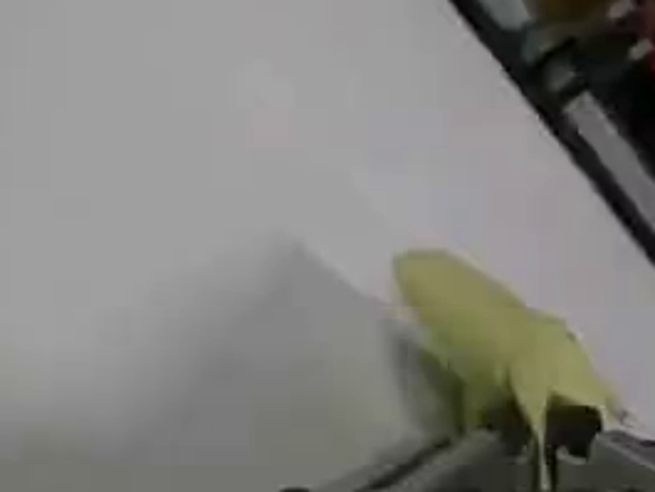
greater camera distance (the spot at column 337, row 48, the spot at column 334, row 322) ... spot at column 337, row 48
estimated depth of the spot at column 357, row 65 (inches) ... 14.4
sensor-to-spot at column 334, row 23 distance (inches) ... 14.5
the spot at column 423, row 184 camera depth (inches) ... 14.3
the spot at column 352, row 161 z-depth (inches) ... 12.6
